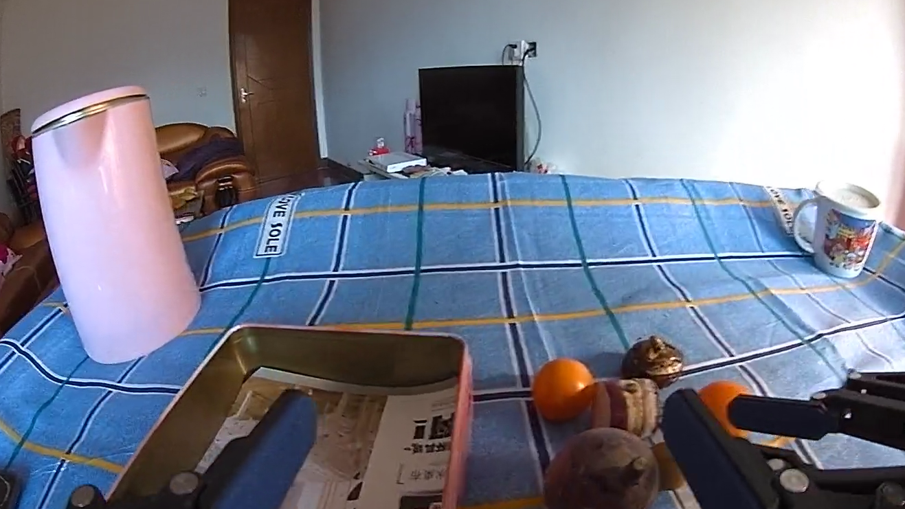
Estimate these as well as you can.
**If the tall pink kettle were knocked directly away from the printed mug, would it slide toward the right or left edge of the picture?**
Left.

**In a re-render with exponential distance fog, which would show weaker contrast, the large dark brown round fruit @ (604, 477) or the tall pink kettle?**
The tall pink kettle.

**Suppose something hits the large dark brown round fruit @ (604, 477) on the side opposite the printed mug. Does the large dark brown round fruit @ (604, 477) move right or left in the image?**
Right.

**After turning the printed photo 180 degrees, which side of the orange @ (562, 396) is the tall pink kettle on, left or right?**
Right.

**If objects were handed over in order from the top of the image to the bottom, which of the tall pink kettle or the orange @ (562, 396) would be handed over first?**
The tall pink kettle.

